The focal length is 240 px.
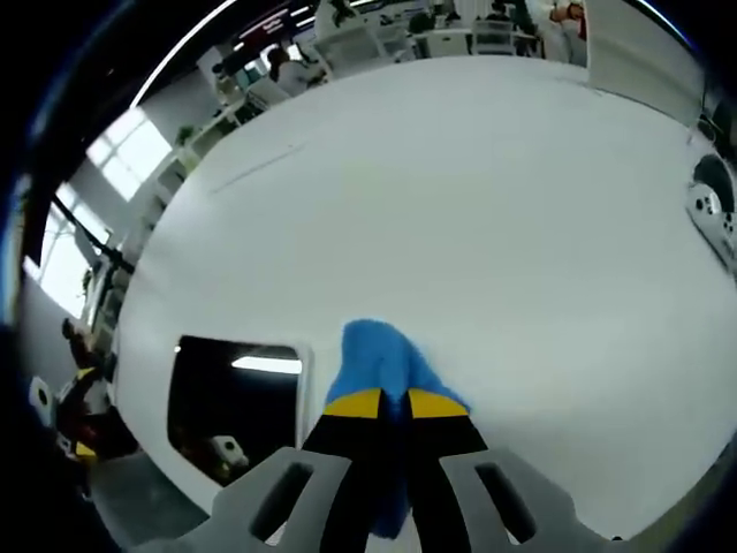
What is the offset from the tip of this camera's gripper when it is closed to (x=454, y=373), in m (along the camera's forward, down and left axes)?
(0.023, 0.006, -0.037)

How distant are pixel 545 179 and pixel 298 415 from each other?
0.328 metres

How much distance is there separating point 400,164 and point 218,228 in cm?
32.4

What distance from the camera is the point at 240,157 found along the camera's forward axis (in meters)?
0.527

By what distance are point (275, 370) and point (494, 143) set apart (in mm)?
353

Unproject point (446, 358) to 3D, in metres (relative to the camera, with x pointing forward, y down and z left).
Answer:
(0.157, 0.052, -0.044)

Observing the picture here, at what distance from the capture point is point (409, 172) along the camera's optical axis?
0.855 ft

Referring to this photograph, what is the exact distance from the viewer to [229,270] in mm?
277

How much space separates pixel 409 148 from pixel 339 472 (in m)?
0.334

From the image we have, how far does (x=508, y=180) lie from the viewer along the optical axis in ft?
0.707

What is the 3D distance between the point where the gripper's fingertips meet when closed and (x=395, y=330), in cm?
3.0

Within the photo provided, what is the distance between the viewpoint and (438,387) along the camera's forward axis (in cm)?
11.3

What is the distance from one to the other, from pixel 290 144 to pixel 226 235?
24.4 cm

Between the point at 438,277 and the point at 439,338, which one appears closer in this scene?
the point at 439,338

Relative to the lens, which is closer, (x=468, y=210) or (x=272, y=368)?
(x=272, y=368)

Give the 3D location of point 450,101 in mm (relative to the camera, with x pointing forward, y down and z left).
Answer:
(340, -329, -126)

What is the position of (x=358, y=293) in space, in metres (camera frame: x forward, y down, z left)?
(0.202, 0.009, 0.019)

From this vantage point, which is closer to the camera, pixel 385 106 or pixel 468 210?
pixel 468 210

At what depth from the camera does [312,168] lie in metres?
0.333

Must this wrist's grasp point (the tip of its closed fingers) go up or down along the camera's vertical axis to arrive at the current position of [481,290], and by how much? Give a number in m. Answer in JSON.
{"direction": "up", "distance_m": 0.049}

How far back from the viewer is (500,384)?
137mm

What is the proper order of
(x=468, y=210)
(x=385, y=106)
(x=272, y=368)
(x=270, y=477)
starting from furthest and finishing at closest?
(x=385, y=106) > (x=468, y=210) > (x=272, y=368) > (x=270, y=477)

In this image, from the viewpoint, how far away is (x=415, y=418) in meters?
0.083

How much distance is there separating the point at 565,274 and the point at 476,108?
322mm

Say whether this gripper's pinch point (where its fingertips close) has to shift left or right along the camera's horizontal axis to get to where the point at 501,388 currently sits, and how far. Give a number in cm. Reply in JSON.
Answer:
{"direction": "right", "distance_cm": 6.8}

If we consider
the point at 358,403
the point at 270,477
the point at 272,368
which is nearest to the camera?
the point at 270,477

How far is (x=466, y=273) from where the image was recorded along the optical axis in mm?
183
